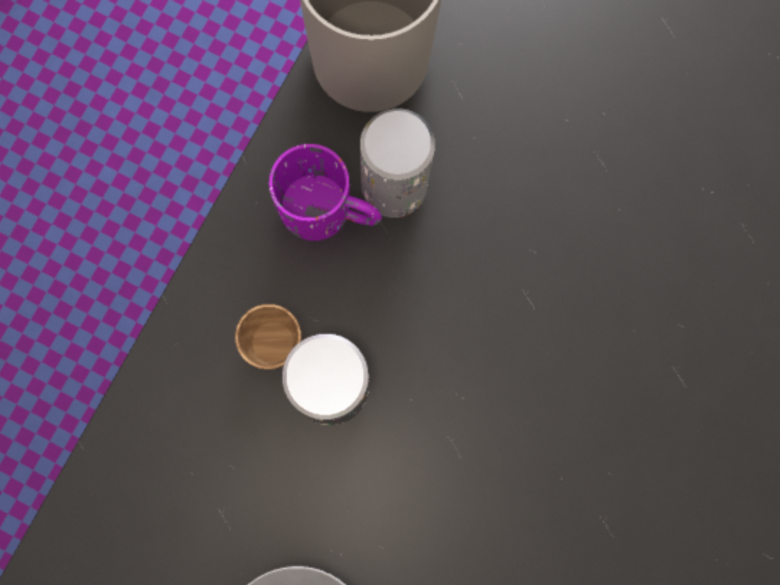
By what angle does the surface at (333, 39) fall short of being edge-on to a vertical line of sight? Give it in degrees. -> 0
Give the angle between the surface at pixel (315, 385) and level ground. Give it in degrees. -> 0
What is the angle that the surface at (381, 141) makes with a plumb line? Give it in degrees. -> 90
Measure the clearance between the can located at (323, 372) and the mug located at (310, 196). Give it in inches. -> 4.4
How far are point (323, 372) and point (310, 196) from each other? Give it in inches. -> 8.6
